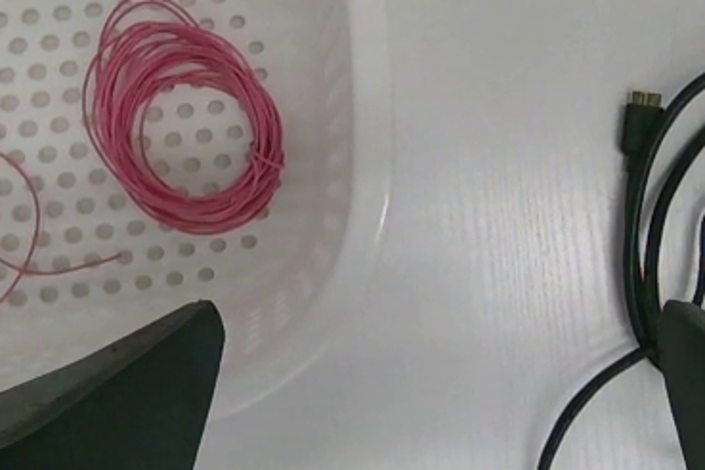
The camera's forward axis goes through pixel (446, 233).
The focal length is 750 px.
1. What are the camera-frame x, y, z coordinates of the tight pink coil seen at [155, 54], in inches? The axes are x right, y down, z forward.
(-4.3, -2.7, 11.1)
